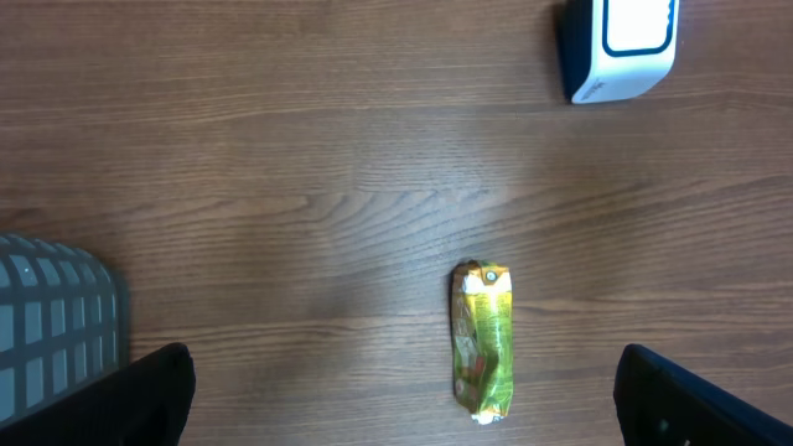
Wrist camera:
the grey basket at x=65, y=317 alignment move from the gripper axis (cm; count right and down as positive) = (-23, 11)
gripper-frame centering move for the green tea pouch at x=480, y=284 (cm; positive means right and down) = (7, 14)
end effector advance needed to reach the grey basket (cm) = 15
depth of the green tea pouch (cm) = 36
